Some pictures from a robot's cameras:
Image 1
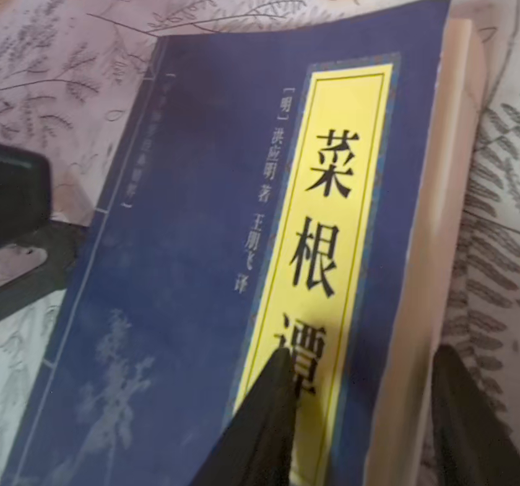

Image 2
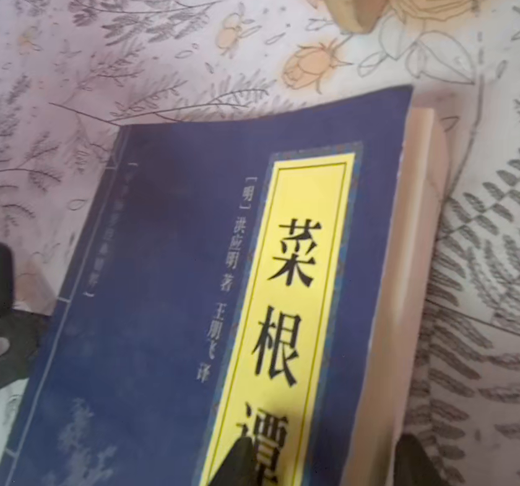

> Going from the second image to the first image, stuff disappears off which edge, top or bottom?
Top.
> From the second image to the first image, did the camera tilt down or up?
Down.
